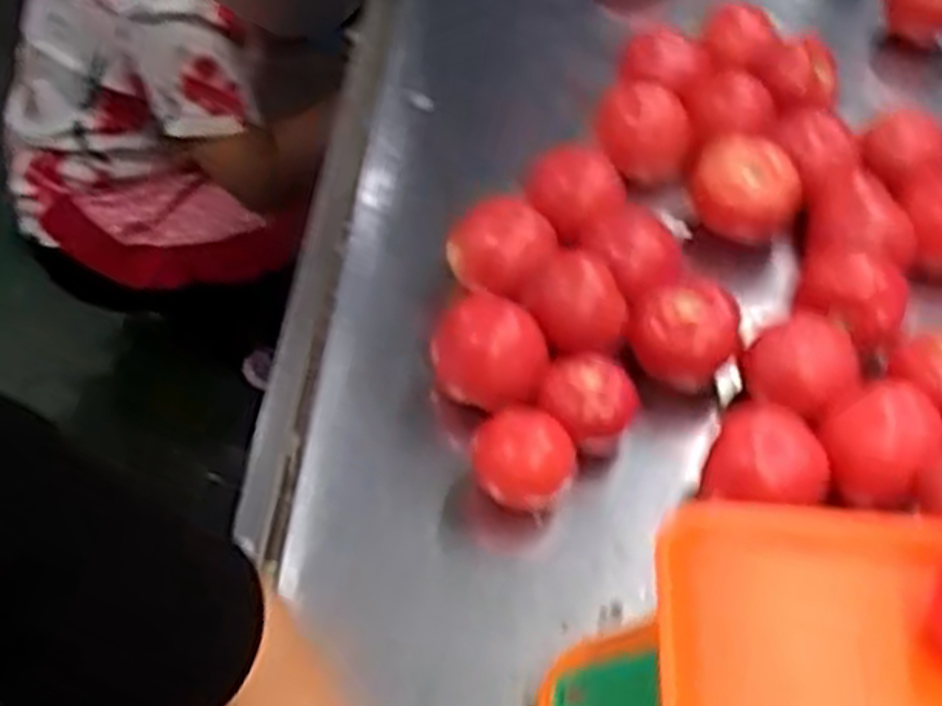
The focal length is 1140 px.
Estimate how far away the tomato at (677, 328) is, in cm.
76.9
